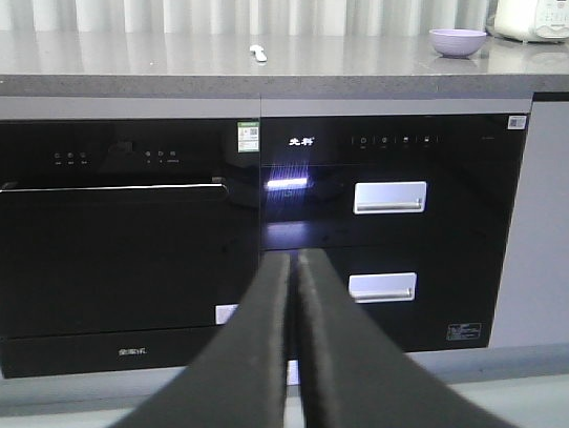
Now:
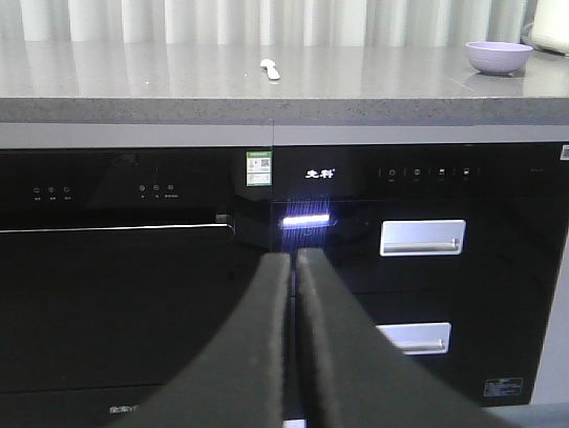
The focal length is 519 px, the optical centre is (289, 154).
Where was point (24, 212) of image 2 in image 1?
[46, 175]
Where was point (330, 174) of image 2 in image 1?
[310, 141]
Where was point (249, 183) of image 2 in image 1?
[240, 149]
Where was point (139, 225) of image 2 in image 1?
[145, 185]
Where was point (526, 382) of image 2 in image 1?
[484, 327]
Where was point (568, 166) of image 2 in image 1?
[514, 134]
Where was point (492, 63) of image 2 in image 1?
[452, 47]
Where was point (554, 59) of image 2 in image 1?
[513, 46]
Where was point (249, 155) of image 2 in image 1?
[240, 125]
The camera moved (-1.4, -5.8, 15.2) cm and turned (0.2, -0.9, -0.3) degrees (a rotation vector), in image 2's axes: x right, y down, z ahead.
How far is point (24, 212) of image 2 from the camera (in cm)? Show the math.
Same point in image 1: (46, 175)
Lens distortion: small
Without the rotation = (46, 175) rotated by (-0.2, 0.9, 0.3) degrees = (56, 175)
Shift in y = 175 − 212 = -37 px
Pixels from centre = 175 − 154 = 21 px
Depth = (focal length × move down − pixels from centre × move ahead) / shift = (519 × (-5.8) − 21 × 15.2) / (-37) = (-3010.2 − 319.2) / (-37) = -3329.4 / (-37) = 90.0 cm
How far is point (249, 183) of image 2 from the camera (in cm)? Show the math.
Same point in image 1: (240, 149)
Lens distortion: small
Without the rotation = (240, 149) rotated by (-0.2, 0.9, 0.3) degrees = (248, 151)
Shift in y = 151 − 183 = -32 px
Pixels from centre = 151 − 154 = -3 px
Depth = (focal length × move down − pixels from centre × move ahead) / shift = (519 × (-5.8) − (-3) × 15.2) / (-32) = (-3010.2 − (-45.6)) / (-32) = -2964.6 / (-32) = 92.6 cm
